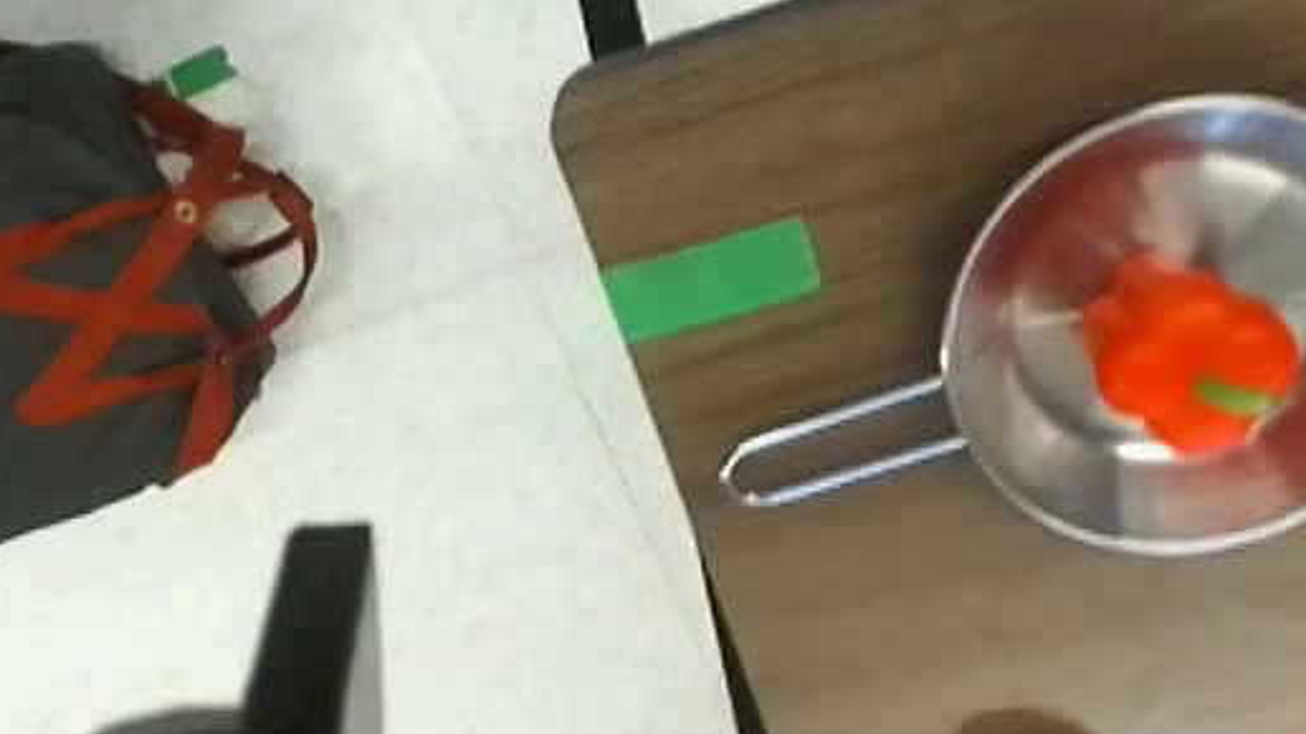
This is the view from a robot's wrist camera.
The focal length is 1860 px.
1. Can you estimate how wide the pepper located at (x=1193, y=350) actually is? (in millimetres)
56
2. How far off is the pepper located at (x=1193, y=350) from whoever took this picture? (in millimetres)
508
